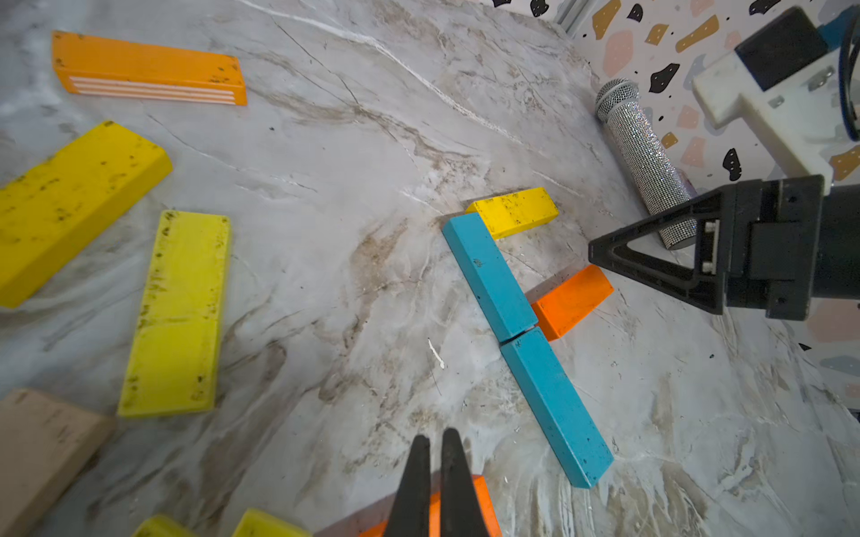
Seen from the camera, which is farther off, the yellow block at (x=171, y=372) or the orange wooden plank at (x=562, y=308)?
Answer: The orange wooden plank.
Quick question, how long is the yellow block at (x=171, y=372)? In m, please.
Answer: 0.087 m.
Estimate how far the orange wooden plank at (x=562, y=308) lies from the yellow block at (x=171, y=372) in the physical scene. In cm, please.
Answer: 23.1 cm.
